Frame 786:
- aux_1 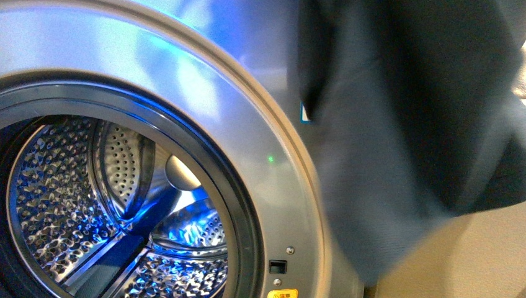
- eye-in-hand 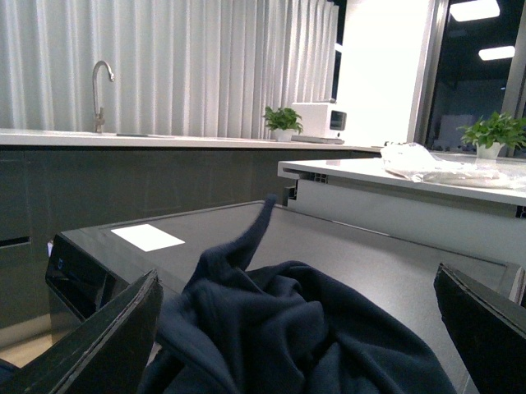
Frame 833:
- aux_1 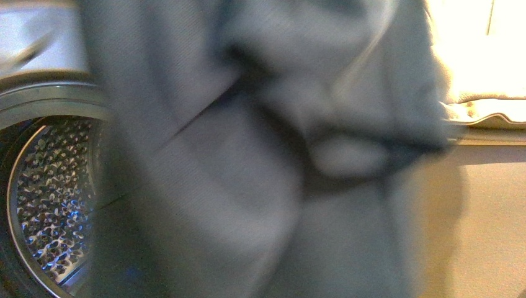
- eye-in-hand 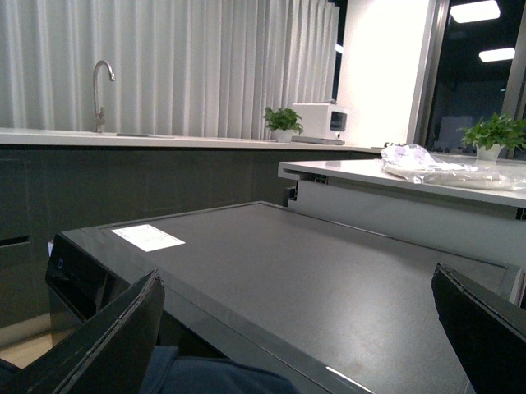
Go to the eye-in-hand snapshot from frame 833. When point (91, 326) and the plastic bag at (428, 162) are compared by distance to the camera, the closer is point (91, 326).
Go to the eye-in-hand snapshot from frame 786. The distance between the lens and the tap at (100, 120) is 169.9 cm.
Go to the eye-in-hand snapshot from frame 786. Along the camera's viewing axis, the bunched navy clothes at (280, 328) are 21.0 cm out.
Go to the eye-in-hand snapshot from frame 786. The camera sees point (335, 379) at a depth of 21.0 cm.
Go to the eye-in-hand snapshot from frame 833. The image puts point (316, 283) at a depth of 48.4 cm.
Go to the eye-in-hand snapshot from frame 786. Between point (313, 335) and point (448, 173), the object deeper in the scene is point (448, 173).
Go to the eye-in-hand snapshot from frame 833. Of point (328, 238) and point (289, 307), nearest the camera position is point (289, 307).
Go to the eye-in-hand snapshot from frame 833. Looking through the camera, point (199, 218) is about 77.9 cm away.
